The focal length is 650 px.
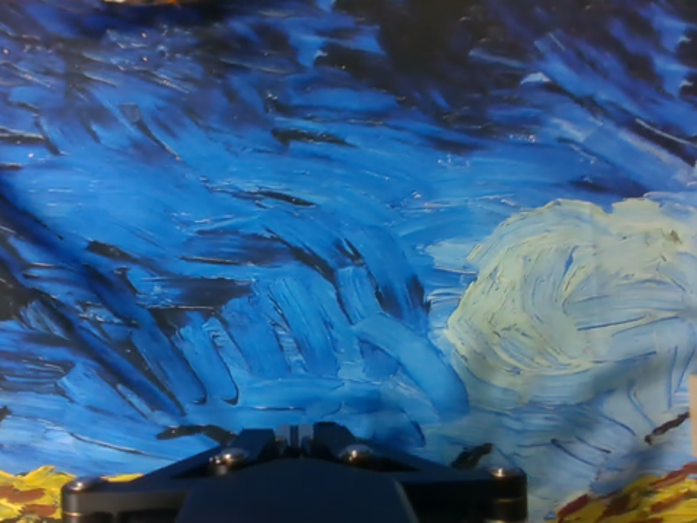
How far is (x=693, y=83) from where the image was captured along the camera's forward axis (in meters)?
0.51

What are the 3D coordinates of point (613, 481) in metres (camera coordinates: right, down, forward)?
(0.191, 0.159, 0.492)

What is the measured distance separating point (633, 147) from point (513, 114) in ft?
0.31

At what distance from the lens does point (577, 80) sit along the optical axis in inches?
19.90

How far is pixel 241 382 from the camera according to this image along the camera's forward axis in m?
0.47

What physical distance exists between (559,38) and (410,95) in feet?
0.40

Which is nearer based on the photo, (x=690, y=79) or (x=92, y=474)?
(x=92, y=474)

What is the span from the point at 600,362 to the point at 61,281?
39.4 centimetres

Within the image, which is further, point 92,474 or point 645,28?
point 645,28

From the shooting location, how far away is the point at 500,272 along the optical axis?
0.49 meters

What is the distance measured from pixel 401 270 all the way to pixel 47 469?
29.3 centimetres

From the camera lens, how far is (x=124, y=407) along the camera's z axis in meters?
0.47

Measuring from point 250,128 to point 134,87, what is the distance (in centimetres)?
9.1

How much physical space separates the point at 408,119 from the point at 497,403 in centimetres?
21.8

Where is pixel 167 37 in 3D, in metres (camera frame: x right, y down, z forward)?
(-0.134, -0.166, 0.478)

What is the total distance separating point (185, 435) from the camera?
469 mm

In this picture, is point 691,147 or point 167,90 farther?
point 691,147

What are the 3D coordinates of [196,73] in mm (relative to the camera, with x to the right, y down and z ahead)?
(-113, -140, 480)

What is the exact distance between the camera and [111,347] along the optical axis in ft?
1.53

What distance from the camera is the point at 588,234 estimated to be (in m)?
0.50

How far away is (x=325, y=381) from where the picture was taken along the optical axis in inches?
18.86
